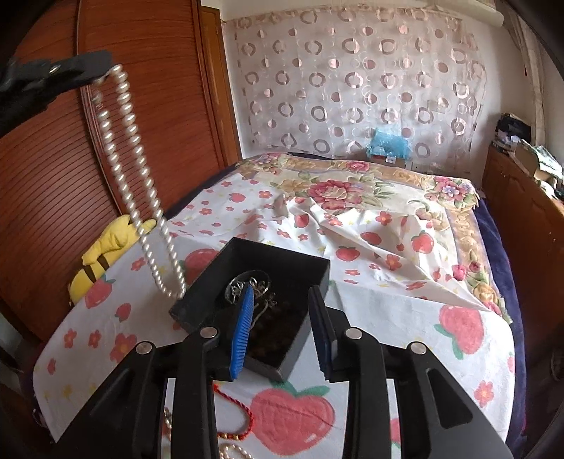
- lens-to-spot at pixel (x=410, y=148) distance: 60 in
- nearest pick (the spot at pixel (x=194, y=179), the spot at pixel (x=336, y=307)): The spot at pixel (x=336, y=307)
- the spot at pixel (x=393, y=269) minus the spot at pixel (x=137, y=292) depth: 11 in
- the spot at pixel (x=303, y=300) distance from lens: 9 in
- 3D dist the spot at pixel (x=393, y=269) to the spot at pixel (x=336, y=307): 16 in
